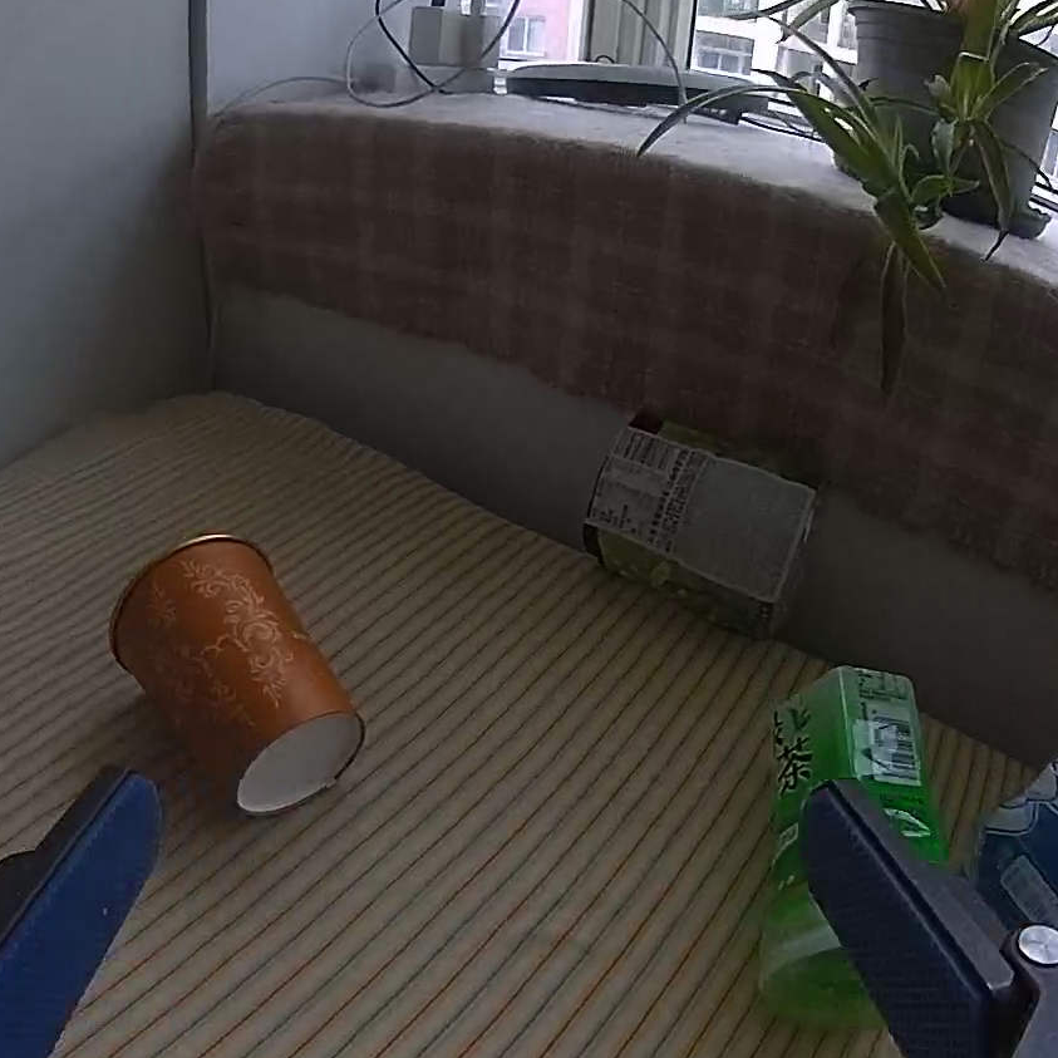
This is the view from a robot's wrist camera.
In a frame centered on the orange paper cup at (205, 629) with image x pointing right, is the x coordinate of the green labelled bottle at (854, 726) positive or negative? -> Positive.
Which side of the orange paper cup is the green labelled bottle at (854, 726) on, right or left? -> Right.
